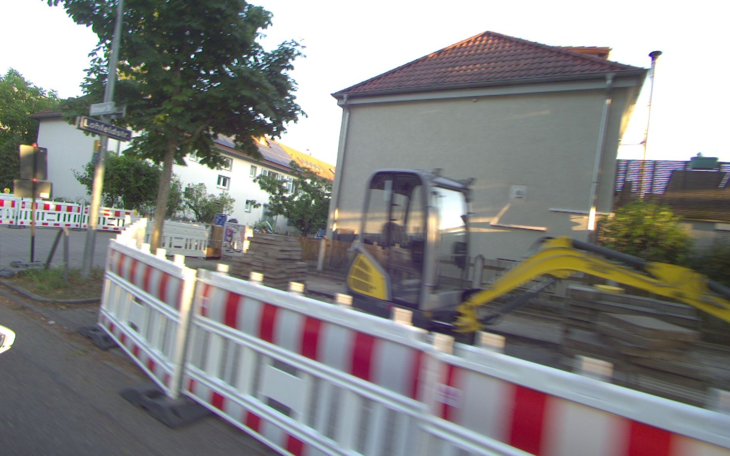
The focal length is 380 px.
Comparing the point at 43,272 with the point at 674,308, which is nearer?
the point at 674,308

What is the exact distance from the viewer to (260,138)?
10.3 metres

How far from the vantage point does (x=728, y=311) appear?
344 cm

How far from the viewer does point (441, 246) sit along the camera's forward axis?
14.0 ft

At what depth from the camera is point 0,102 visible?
23969 millimetres

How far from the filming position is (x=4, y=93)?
24469mm

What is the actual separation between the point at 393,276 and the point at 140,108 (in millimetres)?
7225

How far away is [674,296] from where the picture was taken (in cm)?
363

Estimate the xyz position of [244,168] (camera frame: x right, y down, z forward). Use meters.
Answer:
(-9.23, -5.09, 28.31)

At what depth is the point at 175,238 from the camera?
11.8 m

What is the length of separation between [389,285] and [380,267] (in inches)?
9.9

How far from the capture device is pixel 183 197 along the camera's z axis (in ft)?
79.7

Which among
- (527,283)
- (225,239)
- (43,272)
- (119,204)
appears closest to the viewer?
(527,283)

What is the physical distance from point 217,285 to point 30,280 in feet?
9.64

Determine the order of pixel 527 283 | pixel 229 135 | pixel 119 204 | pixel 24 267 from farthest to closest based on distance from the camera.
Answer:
pixel 119 204
pixel 229 135
pixel 24 267
pixel 527 283

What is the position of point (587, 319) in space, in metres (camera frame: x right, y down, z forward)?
(2.63, 0.94, 4.48)

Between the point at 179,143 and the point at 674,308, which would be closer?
the point at 674,308

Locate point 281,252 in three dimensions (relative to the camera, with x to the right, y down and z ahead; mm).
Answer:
(-1576, 251, 6974)

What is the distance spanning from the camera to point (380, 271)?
4.78 m

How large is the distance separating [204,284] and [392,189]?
483cm

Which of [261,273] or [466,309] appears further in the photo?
[261,273]

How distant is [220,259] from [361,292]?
9671 millimetres

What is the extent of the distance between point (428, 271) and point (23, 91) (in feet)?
109
